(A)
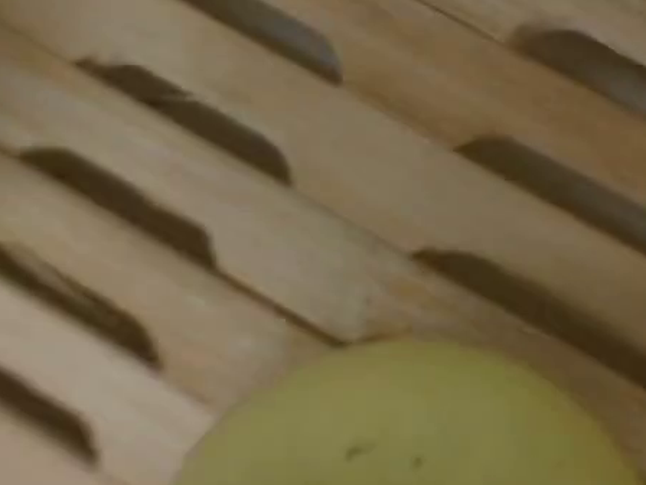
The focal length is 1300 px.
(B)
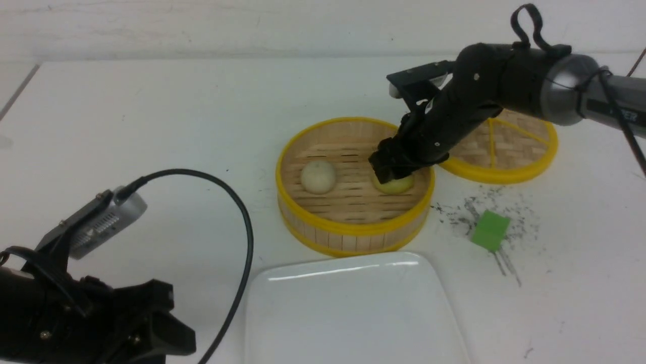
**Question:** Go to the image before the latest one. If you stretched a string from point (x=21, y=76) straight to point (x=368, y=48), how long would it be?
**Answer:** Roughly 4.7 centimeters.

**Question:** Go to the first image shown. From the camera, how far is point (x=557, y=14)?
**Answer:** Roughly 16.9 centimeters.

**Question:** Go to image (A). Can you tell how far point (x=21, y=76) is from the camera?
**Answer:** Roughly 17.7 centimeters.

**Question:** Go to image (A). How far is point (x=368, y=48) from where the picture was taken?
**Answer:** Roughly 17.2 centimeters.

